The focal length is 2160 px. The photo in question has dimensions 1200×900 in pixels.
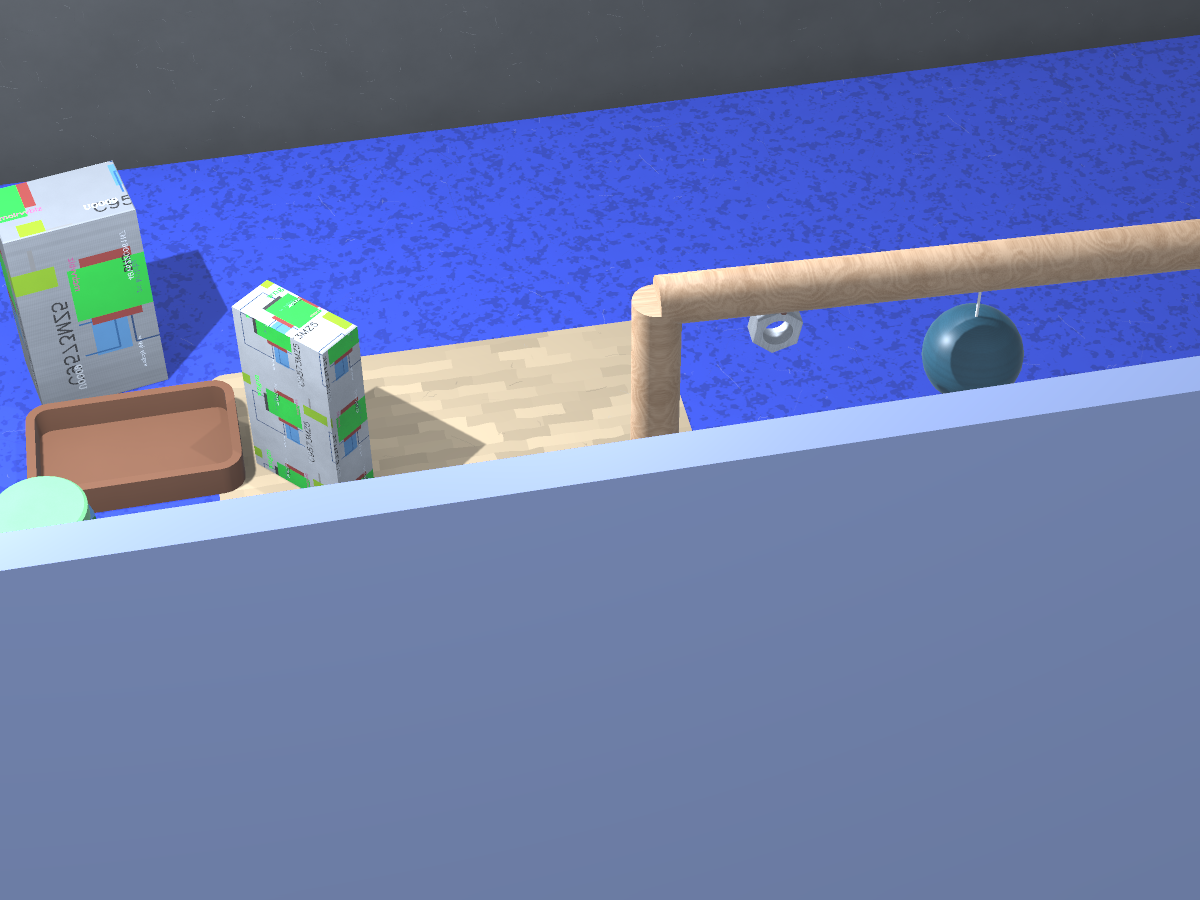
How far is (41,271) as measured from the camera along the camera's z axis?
1.607 meters

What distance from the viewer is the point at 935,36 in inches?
79.81

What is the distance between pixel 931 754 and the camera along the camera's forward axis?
1.016m

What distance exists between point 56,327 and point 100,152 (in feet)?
1.081

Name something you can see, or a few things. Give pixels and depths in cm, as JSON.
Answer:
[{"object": "nut", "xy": [778, 334], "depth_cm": 119.5}]

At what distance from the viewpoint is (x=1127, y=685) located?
1.011m

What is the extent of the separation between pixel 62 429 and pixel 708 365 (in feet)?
1.672

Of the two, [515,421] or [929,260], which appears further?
[515,421]

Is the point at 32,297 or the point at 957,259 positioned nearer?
the point at 957,259

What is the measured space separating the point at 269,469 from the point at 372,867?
0.699m

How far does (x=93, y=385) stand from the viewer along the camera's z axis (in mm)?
1697

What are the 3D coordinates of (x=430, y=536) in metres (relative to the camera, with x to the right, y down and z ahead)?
(-0.066, 0.034, 0.846)

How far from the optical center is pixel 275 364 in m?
1.554

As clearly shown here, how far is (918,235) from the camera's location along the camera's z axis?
6.079ft

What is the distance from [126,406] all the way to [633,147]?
0.535 metres

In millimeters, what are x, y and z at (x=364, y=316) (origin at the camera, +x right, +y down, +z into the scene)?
(-194, -110, 1779)

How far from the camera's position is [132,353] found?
1692 millimetres

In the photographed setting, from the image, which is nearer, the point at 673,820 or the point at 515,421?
the point at 673,820
